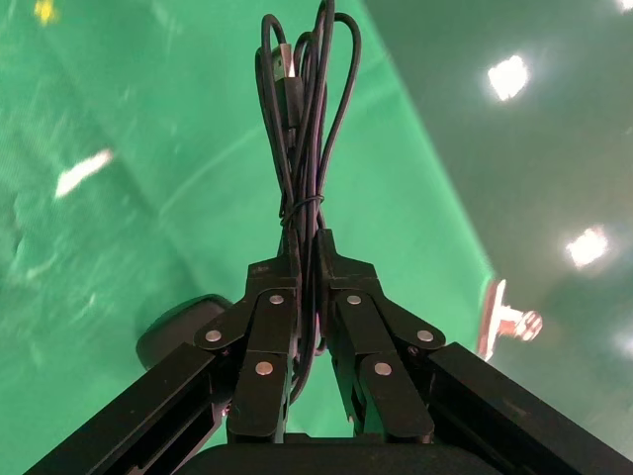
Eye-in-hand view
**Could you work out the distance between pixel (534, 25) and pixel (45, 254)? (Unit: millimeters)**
around 594 millimeters

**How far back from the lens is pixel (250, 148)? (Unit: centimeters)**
around 36.6 centimeters

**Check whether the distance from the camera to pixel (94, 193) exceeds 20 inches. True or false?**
false

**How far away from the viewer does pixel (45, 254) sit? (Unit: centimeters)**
around 29.0 centimeters

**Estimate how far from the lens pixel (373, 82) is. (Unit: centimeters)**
around 43.0 centimeters

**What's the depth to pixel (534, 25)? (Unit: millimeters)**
around 551 millimeters

